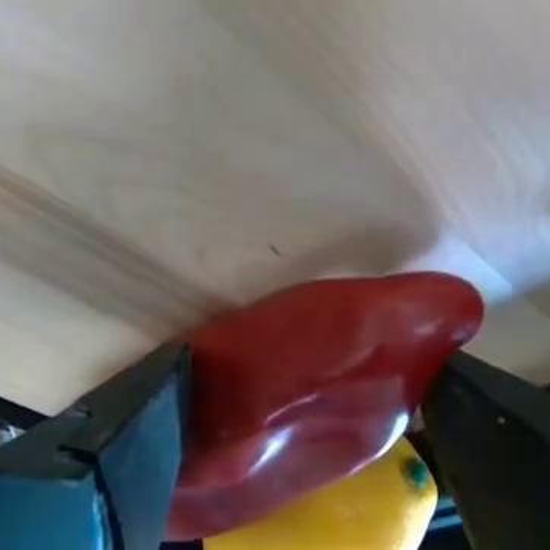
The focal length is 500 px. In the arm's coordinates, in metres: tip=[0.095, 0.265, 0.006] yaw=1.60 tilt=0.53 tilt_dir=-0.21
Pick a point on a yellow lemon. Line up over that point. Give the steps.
Yellow lemon: at (367, 512)
Going straight down, the gripper lands at: (315, 357)
Gap right in the image ≈ 0.015 m
Gap up in the image ≈ -0.021 m
Image right, in the arm's axes = (cos(yaw), sin(yaw)) = (cos(1.60), sin(1.60)) = (-0.029, 1.000)
Image up, in the arm's axes = (-sin(yaw), cos(yaw)) = (-1.000, -0.029)
Move = gap right * image right + gap up * image up = 0.015 * (-0.029, 1.000) + (-0.021) * (-1.000, -0.029) = (0.021, 0.016) m
Target = tip + move = (0.095, 0.265) + (0.021, 0.016) = (0.116, 0.281) m
Length of the move = sqrt(0.021^2 + 0.016^2) = 0.026 m
Lined up before moving (within 0.02 m)? 0.026 >= 0.02, so no
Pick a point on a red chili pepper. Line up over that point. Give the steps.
Red chili pepper: at (320, 361)
Going straight down, the gripper lands at: (315, 357)
Gap right in the image ≈ 0.000 m
Gap up in the image ≈ 0.016 m
Image right, in the arm's axes = (cos(yaw), sin(yaw)) = (cos(1.60), sin(1.60)) = (-0.029, 1.000)
Image up, in the arm's axes = (-sin(yaw), cos(yaw)) = (-1.000, -0.029)
Move = gap right * image right + gap up * image up = 0.000 * (-0.029, 1.000) + 0.016 * (-1.000, -0.029) = (-0.016, 0.000) m
Target = tip + move = (0.095, 0.265) + (-0.016, 0.000) = (0.079, 0.265) m
Length of the move = sqrt((-0.016)^2 + 0.000^2) = 0.016 m
Lined up before moving (within 0.02 m)? 0.016 < 0.02, so yes
